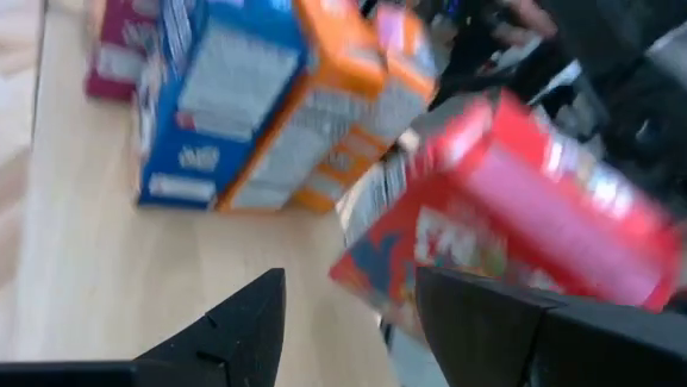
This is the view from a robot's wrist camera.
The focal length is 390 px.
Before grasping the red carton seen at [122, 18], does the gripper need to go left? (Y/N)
Y
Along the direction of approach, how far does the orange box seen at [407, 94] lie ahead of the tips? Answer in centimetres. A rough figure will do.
~12 centimetres
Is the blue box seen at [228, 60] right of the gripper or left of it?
left
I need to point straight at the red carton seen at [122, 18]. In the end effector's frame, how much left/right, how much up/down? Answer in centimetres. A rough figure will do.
11 centimetres left / 9 centimetres up
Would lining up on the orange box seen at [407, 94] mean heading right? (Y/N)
Y
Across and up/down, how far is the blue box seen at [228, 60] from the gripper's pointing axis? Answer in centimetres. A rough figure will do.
4 centimetres left / 6 centimetres up
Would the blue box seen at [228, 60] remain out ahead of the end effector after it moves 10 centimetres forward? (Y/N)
N
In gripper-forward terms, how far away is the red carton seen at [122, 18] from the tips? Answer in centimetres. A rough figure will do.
~12 centimetres
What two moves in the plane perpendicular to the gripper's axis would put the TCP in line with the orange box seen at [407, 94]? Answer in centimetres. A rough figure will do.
4 centimetres right / 5 centimetres up
